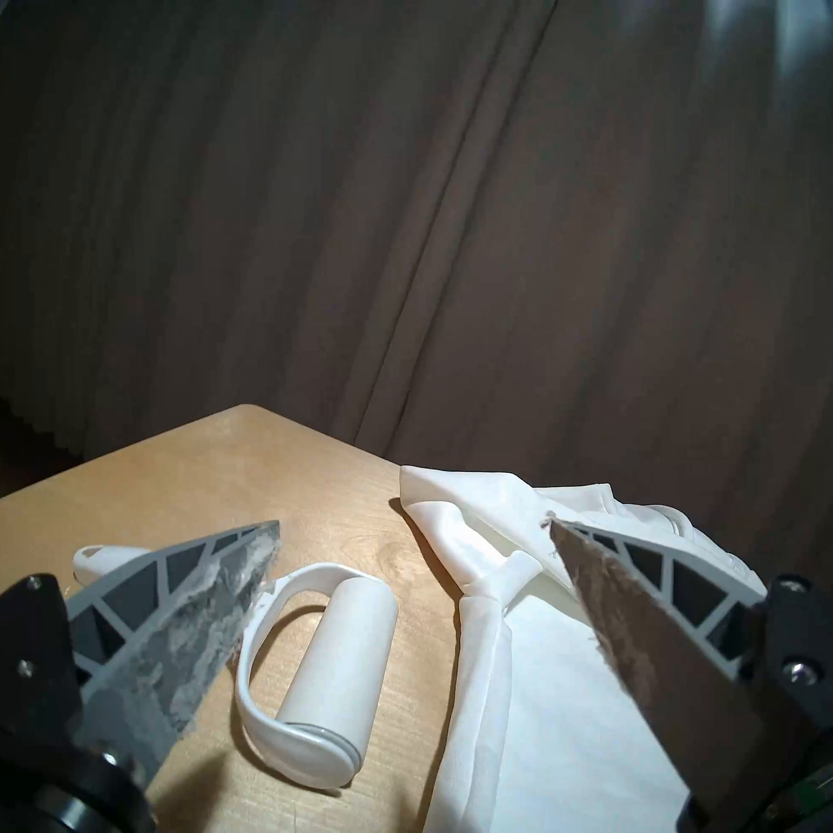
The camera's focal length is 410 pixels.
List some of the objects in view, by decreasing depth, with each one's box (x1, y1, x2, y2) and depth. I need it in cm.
white cloth garment: [400, 466, 764, 833]; 21.6 cm
white lint roller: [236, 563, 397, 788]; 14.9 cm

